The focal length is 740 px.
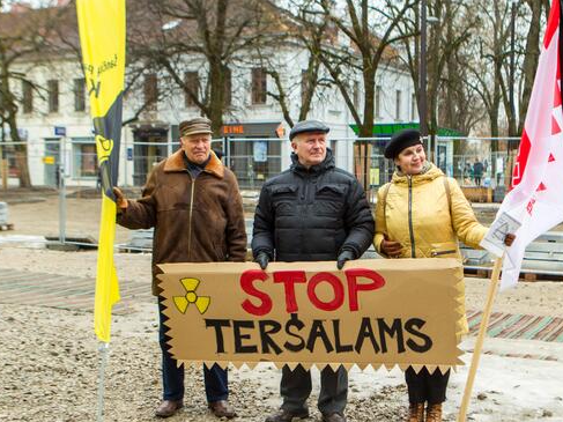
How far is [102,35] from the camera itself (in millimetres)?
4211

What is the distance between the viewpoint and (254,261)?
459 centimetres

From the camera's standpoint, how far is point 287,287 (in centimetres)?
440

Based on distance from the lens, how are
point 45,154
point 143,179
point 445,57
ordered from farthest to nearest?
point 445,57 → point 45,154 → point 143,179

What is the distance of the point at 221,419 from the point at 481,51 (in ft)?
112

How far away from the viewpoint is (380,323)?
4.30 metres

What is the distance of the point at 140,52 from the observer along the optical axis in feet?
75.4

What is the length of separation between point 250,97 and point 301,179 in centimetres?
3478

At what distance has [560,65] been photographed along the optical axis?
4088 mm

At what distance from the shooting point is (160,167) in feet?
15.9

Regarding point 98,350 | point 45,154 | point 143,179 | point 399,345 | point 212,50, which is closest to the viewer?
point 399,345

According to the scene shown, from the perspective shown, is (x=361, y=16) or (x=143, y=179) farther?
(x=361, y=16)

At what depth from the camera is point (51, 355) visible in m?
6.34

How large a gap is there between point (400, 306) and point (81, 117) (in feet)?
152

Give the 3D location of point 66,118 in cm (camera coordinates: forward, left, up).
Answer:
(4885, 1397, 602)

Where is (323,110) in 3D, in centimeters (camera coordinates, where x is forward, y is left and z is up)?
(4124, -233, 561)

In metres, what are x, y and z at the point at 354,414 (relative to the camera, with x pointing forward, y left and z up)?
(4.84, -0.48, -1.34)

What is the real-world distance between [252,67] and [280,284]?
2059 centimetres

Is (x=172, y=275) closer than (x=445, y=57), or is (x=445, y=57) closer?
(x=172, y=275)

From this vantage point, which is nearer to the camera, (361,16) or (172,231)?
(172,231)

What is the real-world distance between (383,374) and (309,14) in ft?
64.4

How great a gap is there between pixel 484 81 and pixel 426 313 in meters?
40.6

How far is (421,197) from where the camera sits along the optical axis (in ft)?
14.5
